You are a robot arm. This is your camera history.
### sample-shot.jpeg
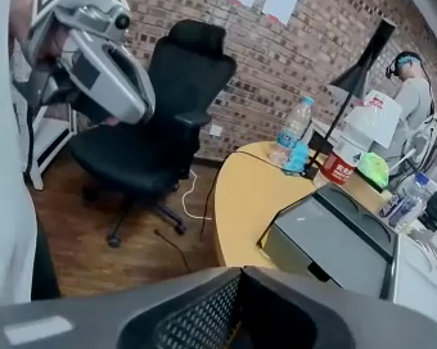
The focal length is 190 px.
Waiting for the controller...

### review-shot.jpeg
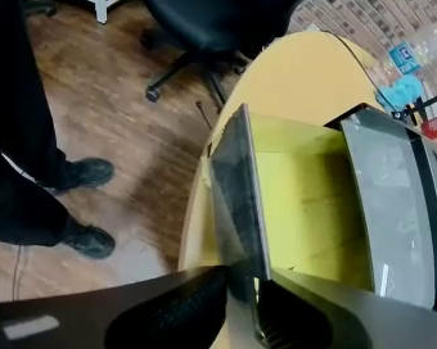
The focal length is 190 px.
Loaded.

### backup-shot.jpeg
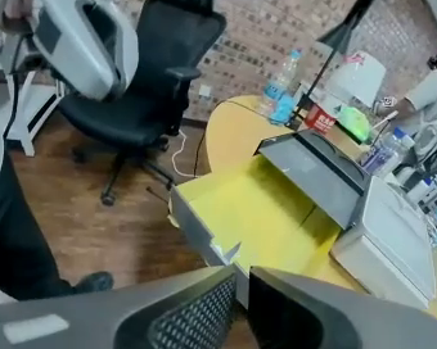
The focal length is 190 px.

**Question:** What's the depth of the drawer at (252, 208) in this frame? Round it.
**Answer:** approximately 30 centimetres

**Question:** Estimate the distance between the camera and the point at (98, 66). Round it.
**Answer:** approximately 11 centimetres

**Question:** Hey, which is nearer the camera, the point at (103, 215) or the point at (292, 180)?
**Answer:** the point at (292, 180)

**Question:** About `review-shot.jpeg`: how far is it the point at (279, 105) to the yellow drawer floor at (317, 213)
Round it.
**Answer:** approximately 11 centimetres

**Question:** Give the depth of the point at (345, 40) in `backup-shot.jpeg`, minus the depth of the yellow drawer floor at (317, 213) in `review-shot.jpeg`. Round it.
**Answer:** 30 centimetres

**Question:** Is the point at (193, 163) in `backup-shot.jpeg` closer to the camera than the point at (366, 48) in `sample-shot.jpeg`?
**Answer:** no

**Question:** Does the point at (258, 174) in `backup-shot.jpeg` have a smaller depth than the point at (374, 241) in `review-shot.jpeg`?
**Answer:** no

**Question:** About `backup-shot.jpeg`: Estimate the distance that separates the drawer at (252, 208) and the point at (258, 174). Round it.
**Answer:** approximately 8 centimetres

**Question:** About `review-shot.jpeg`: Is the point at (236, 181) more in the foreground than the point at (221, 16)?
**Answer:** yes

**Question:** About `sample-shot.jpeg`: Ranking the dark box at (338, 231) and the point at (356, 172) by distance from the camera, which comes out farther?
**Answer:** the point at (356, 172)

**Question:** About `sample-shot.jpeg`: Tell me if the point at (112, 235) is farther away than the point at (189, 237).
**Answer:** no

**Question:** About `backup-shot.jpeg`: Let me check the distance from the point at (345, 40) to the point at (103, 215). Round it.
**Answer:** approximately 127 centimetres

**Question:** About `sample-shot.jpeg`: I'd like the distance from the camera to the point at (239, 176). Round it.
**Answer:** approximately 46 centimetres

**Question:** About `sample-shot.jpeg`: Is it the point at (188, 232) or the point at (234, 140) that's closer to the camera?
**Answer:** the point at (188, 232)

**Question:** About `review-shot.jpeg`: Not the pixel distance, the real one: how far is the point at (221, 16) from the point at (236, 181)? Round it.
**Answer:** approximately 77 centimetres

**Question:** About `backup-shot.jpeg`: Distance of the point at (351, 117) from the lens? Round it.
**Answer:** approximately 54 centimetres

